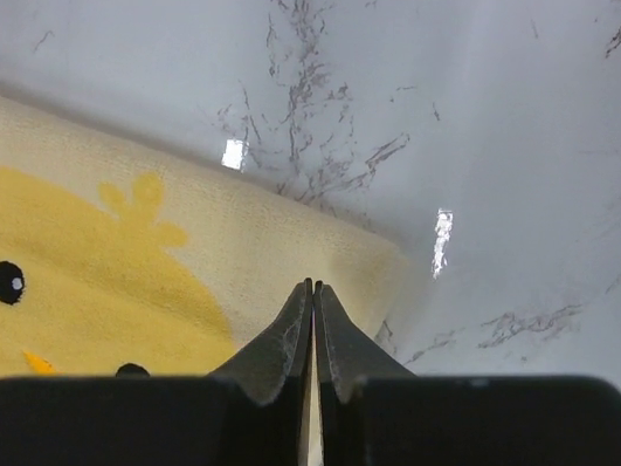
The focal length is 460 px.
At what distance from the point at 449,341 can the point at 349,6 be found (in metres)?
0.134

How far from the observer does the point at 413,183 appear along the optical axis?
0.173 meters

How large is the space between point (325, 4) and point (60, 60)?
11.2 cm

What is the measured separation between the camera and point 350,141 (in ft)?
0.572

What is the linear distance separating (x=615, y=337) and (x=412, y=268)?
81mm

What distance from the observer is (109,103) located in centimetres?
18.9

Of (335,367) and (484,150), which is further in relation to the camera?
(484,150)

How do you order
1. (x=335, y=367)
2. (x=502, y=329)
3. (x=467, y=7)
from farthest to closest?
(x=502, y=329) → (x=467, y=7) → (x=335, y=367)

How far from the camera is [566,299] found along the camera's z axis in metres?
0.171

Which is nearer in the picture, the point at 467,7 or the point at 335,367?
the point at 335,367

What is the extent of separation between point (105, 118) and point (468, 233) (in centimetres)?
15.4

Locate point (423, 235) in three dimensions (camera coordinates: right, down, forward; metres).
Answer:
(0.044, 0.001, 0.176)

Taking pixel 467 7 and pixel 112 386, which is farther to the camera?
pixel 467 7

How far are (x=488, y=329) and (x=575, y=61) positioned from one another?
4.04 inches

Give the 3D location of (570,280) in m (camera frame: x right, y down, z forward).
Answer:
(0.098, 0.018, 0.170)

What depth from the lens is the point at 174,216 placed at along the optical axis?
0.614 feet

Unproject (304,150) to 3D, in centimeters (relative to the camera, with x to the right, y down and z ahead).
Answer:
(-0.2, -3.2, 17.8)

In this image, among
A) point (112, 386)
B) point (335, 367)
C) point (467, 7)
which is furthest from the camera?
point (467, 7)

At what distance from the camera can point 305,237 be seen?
0.181m

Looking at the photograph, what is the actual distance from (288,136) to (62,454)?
156mm

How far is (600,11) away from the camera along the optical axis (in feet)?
0.494

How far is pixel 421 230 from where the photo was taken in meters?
0.176

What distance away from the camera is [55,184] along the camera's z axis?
0.194 metres
